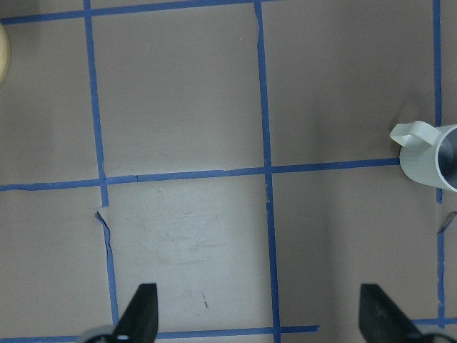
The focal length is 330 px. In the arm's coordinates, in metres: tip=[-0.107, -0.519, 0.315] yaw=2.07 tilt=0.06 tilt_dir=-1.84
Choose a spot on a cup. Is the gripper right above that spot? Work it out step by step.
Cup: pixel (429, 146)
Going straight down, the gripper lands at: (247, 197)
Offset right in the image ≈ 0.212 m
Offset up in the image ≈ 0.071 m
Image right, in the arm's axes = (cos(yaw), sin(yaw)) = (cos(2.07), sin(2.07)) = (-0.479, 0.878)
Image up, in the arm's axes = (-sin(yaw), cos(yaw)) = (-0.878, -0.479)
Move = offset right × image right + offset up × image up = 0.212 × (-0.479, 0.878) + 0.071 × (-0.878, -0.479) = (-0.164, 0.152) m
New position = tip + move = (-0.107, -0.519) + (-0.164, 0.152) = (-0.271, -0.367) m
Distance to move = √((-0.164)² + 0.152²) = 0.224 m
Lined up (within 0.02 m)? 0.224 ≥ 0.02, so no
